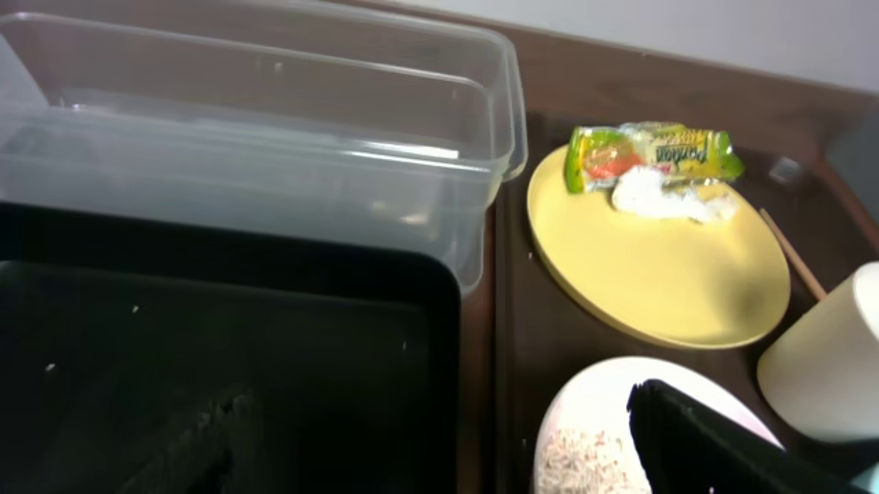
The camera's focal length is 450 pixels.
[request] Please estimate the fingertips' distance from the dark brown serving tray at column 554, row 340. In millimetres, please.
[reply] Around 182 millimetres to the dark brown serving tray at column 554, row 340.
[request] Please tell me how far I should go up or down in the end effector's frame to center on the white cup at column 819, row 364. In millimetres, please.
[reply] In the gripper frame, the vertical correction needed to align with the white cup at column 819, row 364 is 78 millimetres down.
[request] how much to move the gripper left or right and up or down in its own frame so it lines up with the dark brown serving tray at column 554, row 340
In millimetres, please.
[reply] To center the dark brown serving tray at column 554, row 340 on the tool axis, the gripper moves 66 millimetres to the right and 93 millimetres down.
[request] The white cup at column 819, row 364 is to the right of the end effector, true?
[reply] Yes
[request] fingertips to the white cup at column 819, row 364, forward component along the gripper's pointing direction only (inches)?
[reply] Still 4.1 inches.
